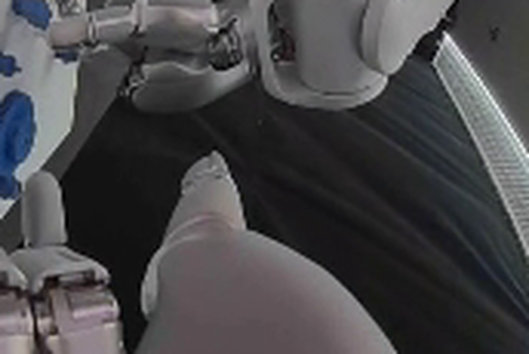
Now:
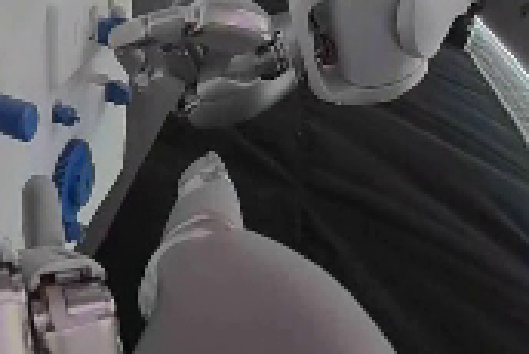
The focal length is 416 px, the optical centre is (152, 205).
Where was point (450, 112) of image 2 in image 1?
[410, 121]
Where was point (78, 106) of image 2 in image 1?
[21, 58]
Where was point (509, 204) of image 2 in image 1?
[461, 219]
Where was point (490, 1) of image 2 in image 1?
[461, 20]
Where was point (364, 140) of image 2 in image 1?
[323, 136]
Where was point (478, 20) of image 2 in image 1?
[447, 36]
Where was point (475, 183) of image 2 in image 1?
[429, 193]
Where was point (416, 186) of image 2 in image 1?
[371, 188]
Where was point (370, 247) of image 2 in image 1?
[320, 243]
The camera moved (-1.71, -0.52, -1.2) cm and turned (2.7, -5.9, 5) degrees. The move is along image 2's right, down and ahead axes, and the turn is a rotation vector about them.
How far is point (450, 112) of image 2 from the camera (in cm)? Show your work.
Same point in image 1: (410, 121)
Lens distortion: too large to triangulate
Depth ≈ 171.6 cm
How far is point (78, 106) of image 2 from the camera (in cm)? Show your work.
Same point in image 1: (21, 58)
Lens distortion: too large to triangulate
Depth ≈ 34.4 cm
